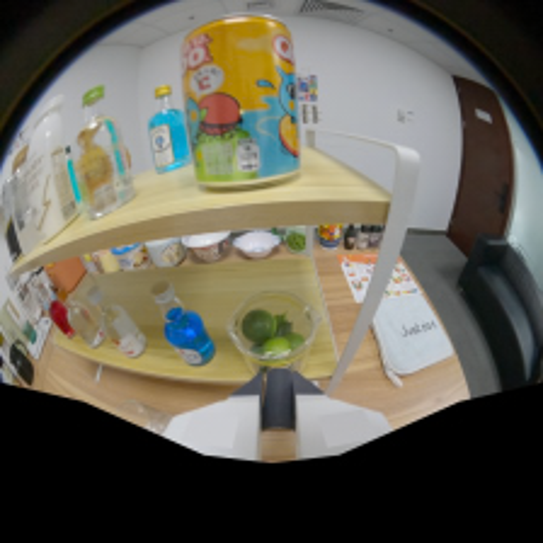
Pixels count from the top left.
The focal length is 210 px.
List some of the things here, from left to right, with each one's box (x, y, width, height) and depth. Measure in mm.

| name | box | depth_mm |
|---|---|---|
| clear glass bottle | [87, 286, 58, 73] | 173 |
| blue glass bottle | [148, 85, 44, 90] | 147 |
| clear glass bottle | [153, 281, 63, 85] | 167 |
| white bowl | [233, 230, 48, 29] | 601 |

